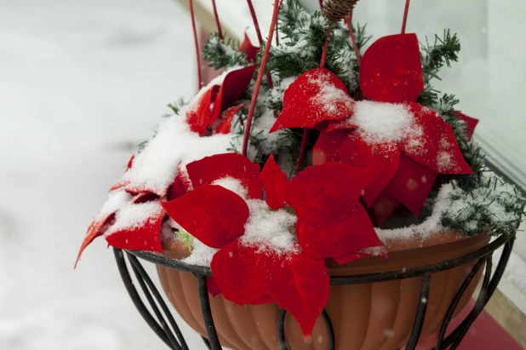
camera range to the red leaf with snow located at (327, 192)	659 millimetres
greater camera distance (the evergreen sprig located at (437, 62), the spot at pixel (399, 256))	The evergreen sprig located at (437, 62)
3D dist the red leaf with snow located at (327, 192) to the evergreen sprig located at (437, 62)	252 millimetres
